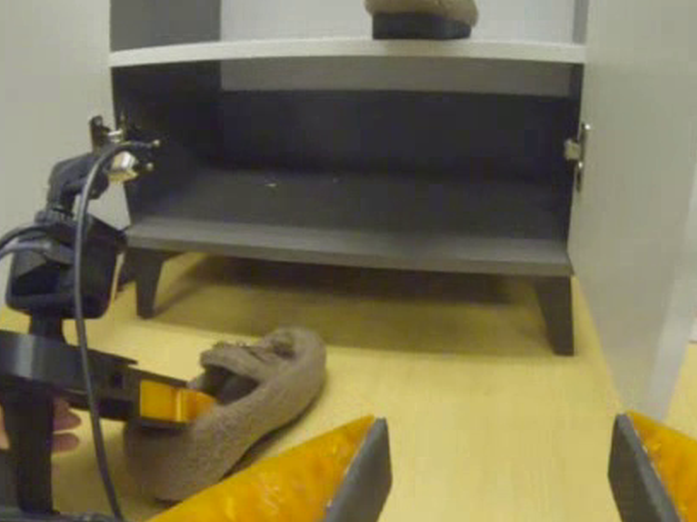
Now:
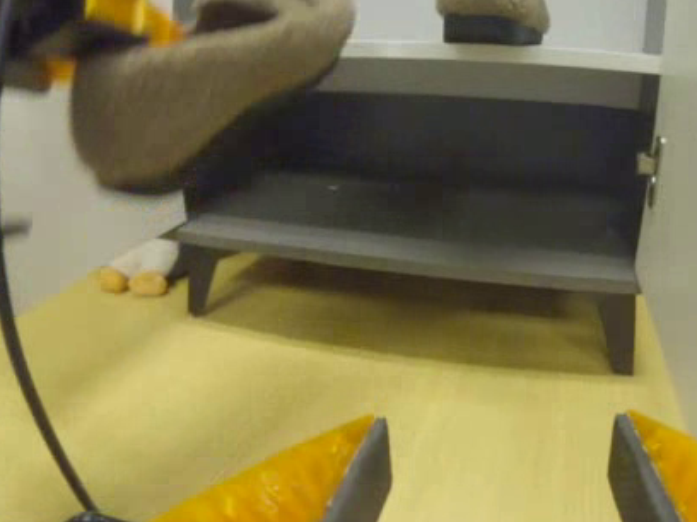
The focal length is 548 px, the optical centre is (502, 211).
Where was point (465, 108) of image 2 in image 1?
[395, 102]
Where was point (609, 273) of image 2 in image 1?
[543, 257]
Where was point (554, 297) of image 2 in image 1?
[492, 283]
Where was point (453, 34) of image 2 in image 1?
[381, 31]
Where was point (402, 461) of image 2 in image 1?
hidden
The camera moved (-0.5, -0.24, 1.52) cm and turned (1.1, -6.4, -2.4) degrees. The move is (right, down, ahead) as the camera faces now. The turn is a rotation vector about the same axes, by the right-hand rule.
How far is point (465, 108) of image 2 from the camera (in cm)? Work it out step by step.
Match in image 1: (395, 102)
Lens distortion: too large to triangulate
Depth by eye ≈ 71.6 cm
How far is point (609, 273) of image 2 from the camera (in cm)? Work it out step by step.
Match in image 1: (543, 257)
Lens distortion: too large to triangulate
Depth by eye ≈ 45.5 cm
